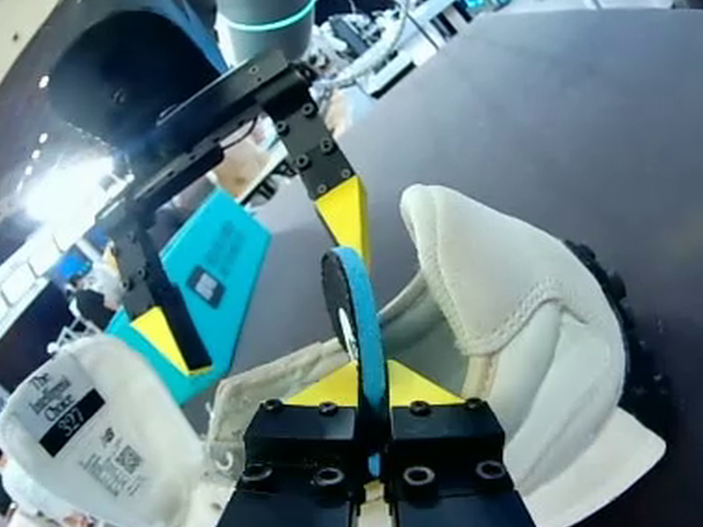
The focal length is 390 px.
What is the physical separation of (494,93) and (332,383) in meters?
0.437

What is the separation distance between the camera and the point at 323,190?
5.98 inches

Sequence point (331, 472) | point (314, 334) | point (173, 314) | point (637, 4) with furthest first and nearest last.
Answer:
1. point (637, 4)
2. point (314, 334)
3. point (173, 314)
4. point (331, 472)

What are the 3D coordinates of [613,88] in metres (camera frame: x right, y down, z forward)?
(0.218, -0.140, 0.250)

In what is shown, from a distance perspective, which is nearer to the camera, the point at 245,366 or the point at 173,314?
the point at 173,314

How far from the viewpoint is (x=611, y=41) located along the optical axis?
0.287m

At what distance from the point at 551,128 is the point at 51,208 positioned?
6.885 m

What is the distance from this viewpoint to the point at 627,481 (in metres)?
0.090

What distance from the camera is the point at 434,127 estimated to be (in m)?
0.495

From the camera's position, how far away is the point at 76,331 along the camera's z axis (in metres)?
5.089

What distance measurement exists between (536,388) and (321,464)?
0.062 m

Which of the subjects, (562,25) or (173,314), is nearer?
(173,314)

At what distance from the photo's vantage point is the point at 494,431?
75mm

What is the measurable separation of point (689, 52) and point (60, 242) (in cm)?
692.7

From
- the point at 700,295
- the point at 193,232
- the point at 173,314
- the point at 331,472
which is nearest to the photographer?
the point at 331,472

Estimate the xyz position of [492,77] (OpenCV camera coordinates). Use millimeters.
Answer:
(190, -248, 461)

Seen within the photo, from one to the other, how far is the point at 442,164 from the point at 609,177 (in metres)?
0.216

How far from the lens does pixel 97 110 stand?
135 millimetres

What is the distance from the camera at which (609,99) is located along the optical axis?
9.66 inches

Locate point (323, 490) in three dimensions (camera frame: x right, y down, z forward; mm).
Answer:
(-6, 45, 68)

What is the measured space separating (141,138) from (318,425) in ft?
0.521

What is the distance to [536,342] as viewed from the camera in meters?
0.097

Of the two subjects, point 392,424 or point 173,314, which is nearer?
point 392,424
